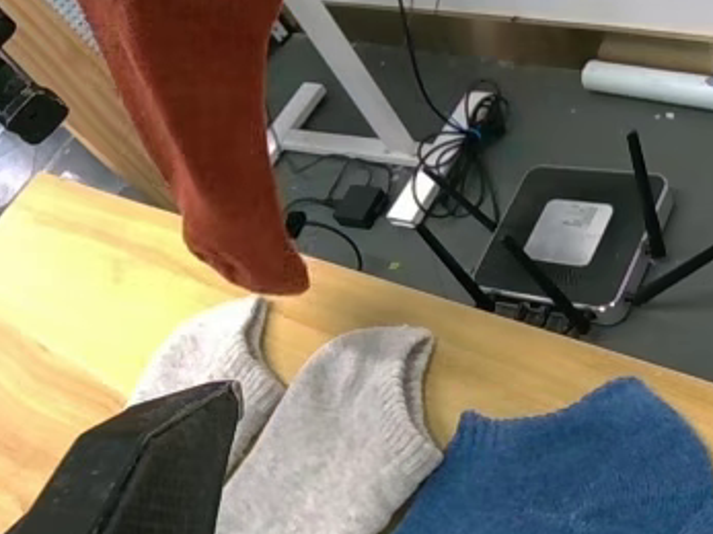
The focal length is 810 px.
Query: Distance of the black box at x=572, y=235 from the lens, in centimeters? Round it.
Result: 110 centimeters
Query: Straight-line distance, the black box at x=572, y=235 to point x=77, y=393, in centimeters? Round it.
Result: 80 centimeters
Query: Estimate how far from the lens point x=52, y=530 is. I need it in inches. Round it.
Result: 3 inches
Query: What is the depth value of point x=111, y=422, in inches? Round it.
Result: 3 inches
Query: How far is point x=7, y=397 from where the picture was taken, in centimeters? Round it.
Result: 49 centimeters
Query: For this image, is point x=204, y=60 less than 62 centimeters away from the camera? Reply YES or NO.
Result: YES
